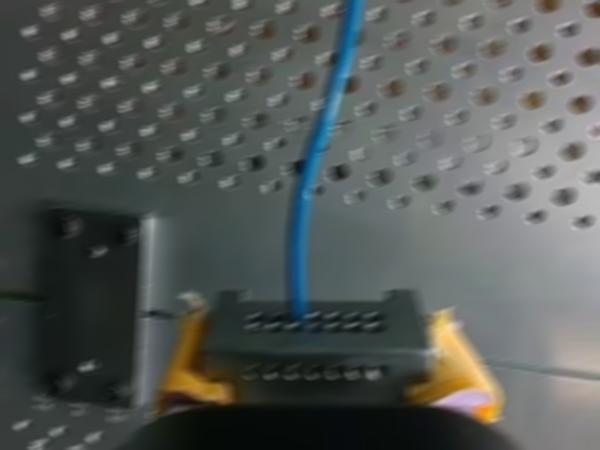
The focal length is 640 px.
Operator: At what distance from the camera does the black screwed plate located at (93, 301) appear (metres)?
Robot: about 0.319 m
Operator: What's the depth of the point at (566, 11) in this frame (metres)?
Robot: about 0.274 m
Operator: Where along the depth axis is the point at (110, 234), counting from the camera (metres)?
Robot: about 0.313 m
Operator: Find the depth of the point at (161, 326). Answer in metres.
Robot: about 0.321 m
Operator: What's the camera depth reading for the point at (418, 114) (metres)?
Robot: about 0.288 m
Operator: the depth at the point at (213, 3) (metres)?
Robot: about 0.294 m
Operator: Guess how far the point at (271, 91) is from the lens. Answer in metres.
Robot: about 0.296 m
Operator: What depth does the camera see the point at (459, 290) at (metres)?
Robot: about 0.297 m
